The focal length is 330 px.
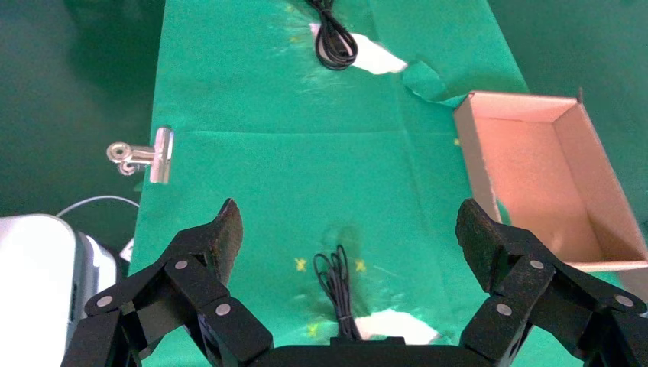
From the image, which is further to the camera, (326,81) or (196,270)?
(326,81)

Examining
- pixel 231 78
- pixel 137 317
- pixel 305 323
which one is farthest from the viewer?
pixel 231 78

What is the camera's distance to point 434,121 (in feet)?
1.658

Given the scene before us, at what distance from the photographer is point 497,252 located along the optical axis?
0.112 metres

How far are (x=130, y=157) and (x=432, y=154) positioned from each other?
392 mm

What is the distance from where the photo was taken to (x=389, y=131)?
48.3cm

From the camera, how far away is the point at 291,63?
0.511m

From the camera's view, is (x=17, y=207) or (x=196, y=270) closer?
(x=196, y=270)

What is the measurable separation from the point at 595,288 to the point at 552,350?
0.381 metres

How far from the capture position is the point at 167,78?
46.1cm

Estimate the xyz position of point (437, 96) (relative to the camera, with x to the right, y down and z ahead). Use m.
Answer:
(0.177, -0.144, 0.529)

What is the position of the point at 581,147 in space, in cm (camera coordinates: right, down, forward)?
(37.0, -5.7, 47.7)

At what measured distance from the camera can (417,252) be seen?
405 mm

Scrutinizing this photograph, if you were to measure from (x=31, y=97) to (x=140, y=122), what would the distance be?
5.67 inches

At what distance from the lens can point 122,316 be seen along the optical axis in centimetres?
8.4

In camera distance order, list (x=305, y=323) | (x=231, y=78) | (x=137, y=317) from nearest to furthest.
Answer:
(x=137, y=317), (x=305, y=323), (x=231, y=78)

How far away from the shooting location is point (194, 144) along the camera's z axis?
0.421 m

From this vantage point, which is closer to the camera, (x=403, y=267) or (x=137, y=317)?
(x=137, y=317)

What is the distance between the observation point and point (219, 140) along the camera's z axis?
0.431m

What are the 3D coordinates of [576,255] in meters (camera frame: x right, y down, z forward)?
(0.324, 0.088, 0.427)

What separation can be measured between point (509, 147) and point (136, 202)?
51.4cm

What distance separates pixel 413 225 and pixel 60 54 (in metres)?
0.544

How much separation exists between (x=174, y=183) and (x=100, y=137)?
13.0cm
